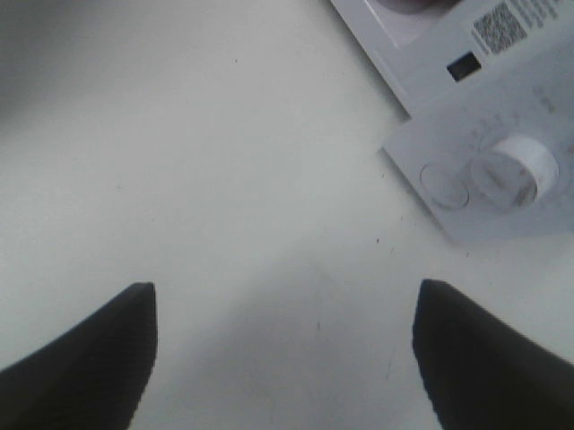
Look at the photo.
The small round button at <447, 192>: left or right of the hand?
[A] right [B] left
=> A
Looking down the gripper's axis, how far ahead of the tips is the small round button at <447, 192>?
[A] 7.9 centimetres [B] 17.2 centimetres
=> B
